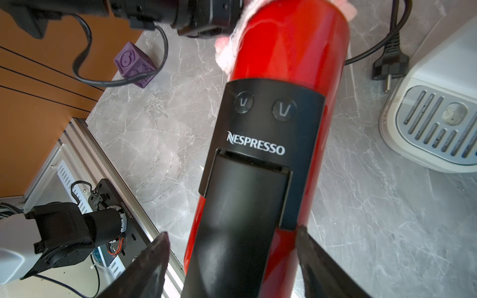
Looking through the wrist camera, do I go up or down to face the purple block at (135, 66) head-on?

up

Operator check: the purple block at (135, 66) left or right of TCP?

left

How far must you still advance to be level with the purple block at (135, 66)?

12.6in

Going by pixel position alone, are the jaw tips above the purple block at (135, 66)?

no

